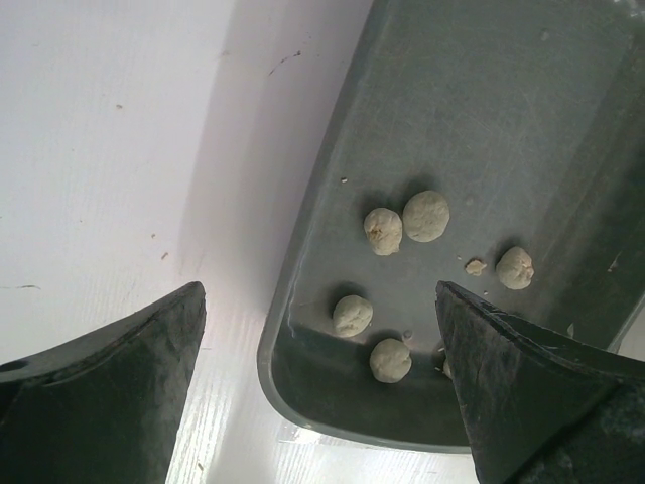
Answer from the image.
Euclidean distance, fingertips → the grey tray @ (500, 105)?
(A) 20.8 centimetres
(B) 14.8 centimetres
(A)
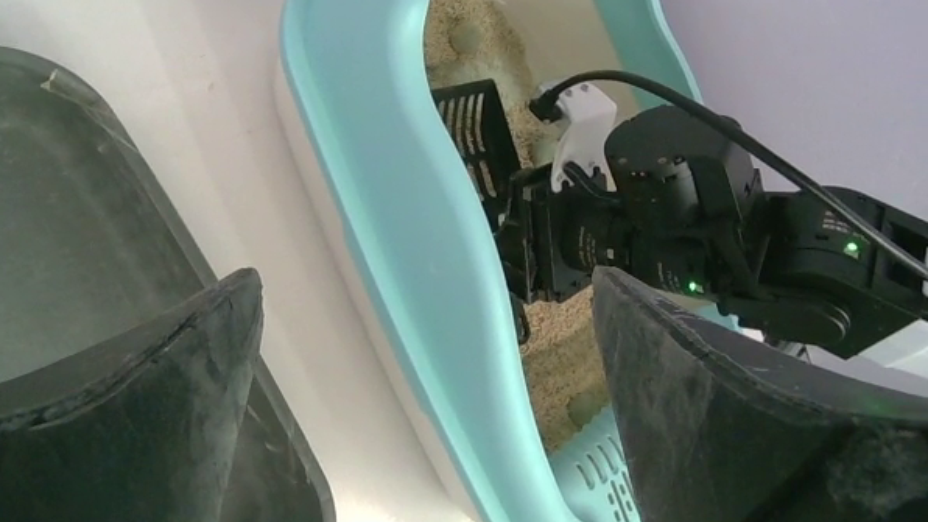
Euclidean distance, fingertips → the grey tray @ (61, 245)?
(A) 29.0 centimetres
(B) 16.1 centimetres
(A)
